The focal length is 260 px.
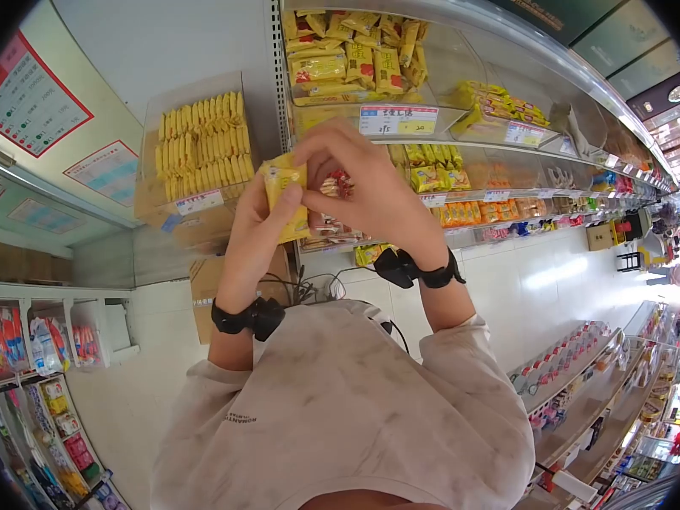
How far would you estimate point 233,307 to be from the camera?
0.970ft

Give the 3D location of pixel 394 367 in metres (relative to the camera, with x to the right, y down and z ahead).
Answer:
(0.071, 0.147, 0.314)

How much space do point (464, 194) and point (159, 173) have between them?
79.8 cm

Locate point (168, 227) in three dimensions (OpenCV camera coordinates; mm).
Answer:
(-536, -89, 686)

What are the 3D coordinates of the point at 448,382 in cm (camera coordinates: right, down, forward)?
(13.8, 16.1, 28.3)

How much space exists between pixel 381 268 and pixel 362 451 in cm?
20.9

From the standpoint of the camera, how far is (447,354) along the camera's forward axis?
0.31 metres

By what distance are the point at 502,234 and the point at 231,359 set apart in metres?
1.46

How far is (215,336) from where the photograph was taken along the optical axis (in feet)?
1.08

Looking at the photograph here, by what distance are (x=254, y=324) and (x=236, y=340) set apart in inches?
1.70

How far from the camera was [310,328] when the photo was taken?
1.462 ft

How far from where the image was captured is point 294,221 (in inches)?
10.78

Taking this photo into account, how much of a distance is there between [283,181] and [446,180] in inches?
20.44

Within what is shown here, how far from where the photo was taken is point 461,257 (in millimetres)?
1664

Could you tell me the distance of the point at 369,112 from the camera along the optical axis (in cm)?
27.1

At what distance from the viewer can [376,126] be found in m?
0.29

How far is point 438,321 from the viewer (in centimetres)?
36.5

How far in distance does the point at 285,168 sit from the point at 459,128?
0.31 m
